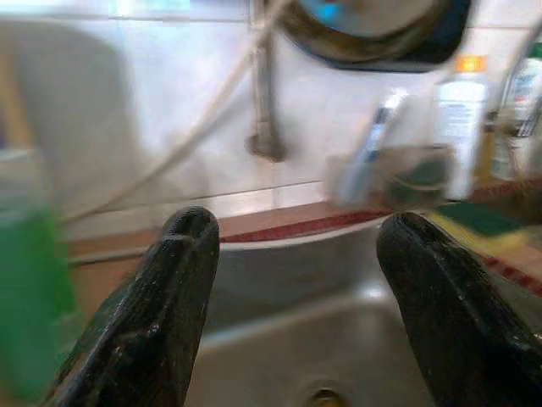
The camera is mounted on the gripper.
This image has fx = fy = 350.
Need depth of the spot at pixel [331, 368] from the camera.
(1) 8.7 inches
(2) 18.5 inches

(2)

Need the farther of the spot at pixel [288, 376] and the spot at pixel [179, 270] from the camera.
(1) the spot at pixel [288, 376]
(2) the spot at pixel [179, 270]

(1)

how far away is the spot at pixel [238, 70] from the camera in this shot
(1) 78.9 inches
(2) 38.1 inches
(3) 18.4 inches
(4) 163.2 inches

(3)

